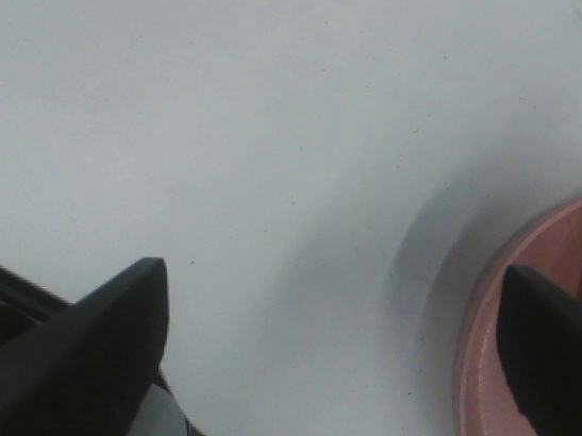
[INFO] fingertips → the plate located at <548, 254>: 6.9 inches
